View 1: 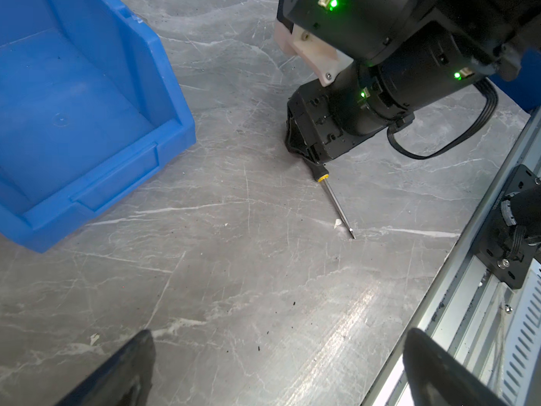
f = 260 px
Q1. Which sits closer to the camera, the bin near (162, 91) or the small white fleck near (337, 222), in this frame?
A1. bin

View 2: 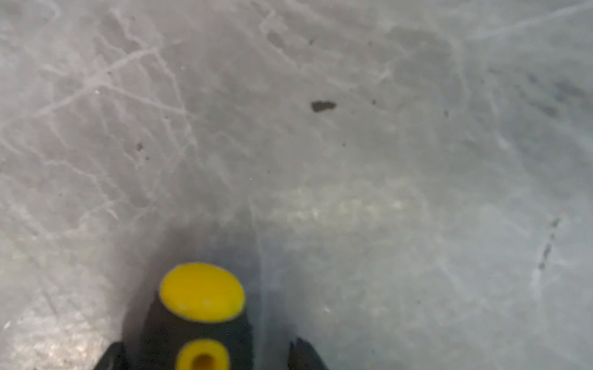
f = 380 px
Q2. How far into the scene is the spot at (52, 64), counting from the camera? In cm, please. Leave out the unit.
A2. 7.7

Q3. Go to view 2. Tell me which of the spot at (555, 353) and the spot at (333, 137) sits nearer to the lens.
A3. spot at (333, 137)

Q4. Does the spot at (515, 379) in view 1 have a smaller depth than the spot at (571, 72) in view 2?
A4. no

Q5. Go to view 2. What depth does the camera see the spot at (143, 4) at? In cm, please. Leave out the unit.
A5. 7.9

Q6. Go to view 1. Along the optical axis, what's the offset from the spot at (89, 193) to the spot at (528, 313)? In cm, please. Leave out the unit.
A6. 10.0

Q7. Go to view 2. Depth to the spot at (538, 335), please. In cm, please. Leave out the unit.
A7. 11.7

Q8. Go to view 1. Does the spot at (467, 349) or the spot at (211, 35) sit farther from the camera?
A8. spot at (211, 35)

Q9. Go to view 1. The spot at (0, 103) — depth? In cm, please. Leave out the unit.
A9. 26.5

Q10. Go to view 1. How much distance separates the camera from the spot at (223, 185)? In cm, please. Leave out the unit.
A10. 28.3

